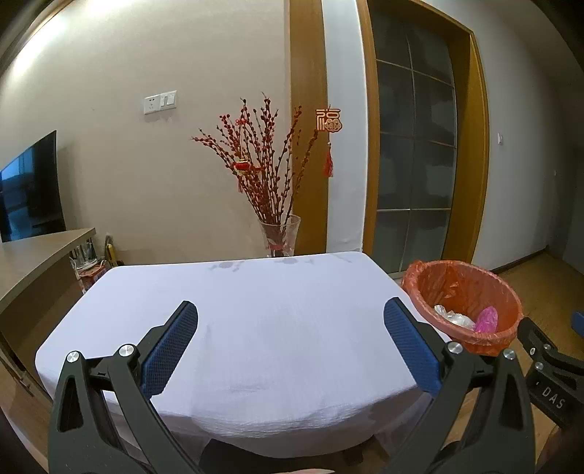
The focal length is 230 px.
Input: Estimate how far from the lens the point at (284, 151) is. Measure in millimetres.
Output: around 899 mm
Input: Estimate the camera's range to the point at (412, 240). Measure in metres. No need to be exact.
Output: around 1.54 m
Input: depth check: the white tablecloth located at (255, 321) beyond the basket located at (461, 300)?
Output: no
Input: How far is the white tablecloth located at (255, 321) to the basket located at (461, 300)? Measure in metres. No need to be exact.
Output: around 0.51 m
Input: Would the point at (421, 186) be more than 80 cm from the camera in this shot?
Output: yes
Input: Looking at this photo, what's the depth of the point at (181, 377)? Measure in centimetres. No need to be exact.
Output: around 21 cm
